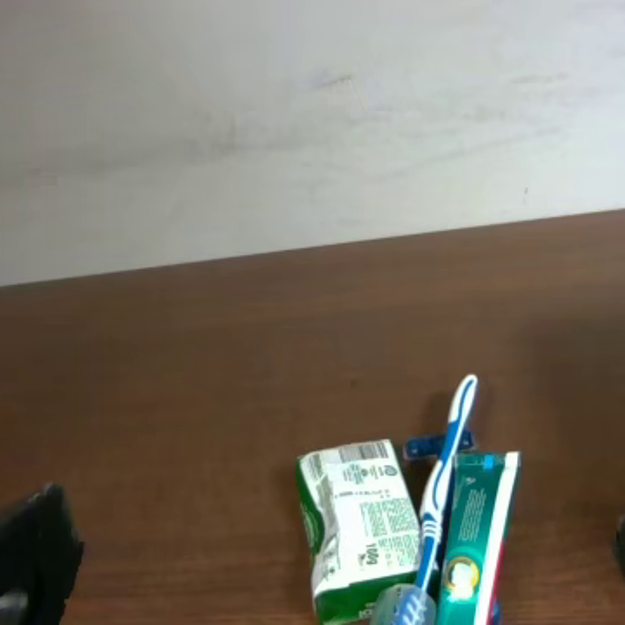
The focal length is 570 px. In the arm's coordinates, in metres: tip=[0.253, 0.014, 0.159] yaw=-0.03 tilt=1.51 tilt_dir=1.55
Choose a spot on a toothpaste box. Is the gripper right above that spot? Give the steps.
Toothpaste box: pixel (478, 539)
Going straight down, the gripper lands: below the image
Error right in the image ~ 0.037 m
Error up in the image ~ 0.101 m
Image right, in the arm's axes = (cos(yaw), sin(yaw)) = (cos(-0.03), sin(-0.03)) = (1.000, -0.030)
Image up, in the arm's axes = (-sin(yaw), cos(yaw)) = (0.030, 1.000)
Move = error right * image right + error up * image up = 0.037 * (1.000, -0.030) + 0.101 * (0.030, 1.000) = (0.040, 0.100) m
Goal = tip + move = (0.253, 0.014) + (0.040, 0.100) = (0.293, 0.114) m
Distance to move = sqrt(0.040**2 + 0.100**2) = 0.108 m
Lined up (within 0.02 m)? 0.108 >= 0.02, so no
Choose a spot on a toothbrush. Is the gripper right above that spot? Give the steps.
Toothbrush: pixel (447, 460)
Going straight down, the gripper lands: below the image
Error right in the image ~ 0.029 m
Error up in the image ~ 0.153 m
Image right, in the arm's axes = (cos(yaw), sin(yaw)) = (cos(-0.03), sin(-0.03)) = (1.000, -0.030)
Image up, in the arm's axes = (-sin(yaw), cos(yaw)) = (0.030, 1.000)
Move = error right * image right + error up * image up = 0.029 * (1.000, -0.030) + 0.153 * (0.030, 1.000) = (0.034, 0.152) m
Goal = tip + move = (0.253, 0.014) + (0.034, 0.152) = (0.287, 0.166) m
Distance to move = sqrt(0.034**2 + 0.152**2) = 0.156 m
Lined up (within 0.02 m)? 0.156 >= 0.02, so no
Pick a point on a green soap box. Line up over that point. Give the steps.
Green soap box: pixel (360, 519)
Going straight down, the gripper lands: below the image
Error right in the image ~ -0.017 m
Error up in the image ~ 0.117 m
Image right, in the arm's axes = (cos(yaw), sin(yaw)) = (cos(-0.03), sin(-0.03)) = (1.000, -0.030)
Image up, in the arm's axes = (-sin(yaw), cos(yaw)) = (0.030, 1.000)
Move = error right * image right + error up * image up = -0.017 * (1.000, -0.030) + 0.117 * (0.030, 1.000) = (-0.013, 0.118) m
Goal = tip + move = (0.253, 0.014) + (-0.013, 0.118) = (0.240, 0.132) m
Distance to move = sqrt((-0.013)**2 + 0.118**2) = 0.119 m
Lined up before moving (within 0.02 m)? 0.119 >= 0.02, so no
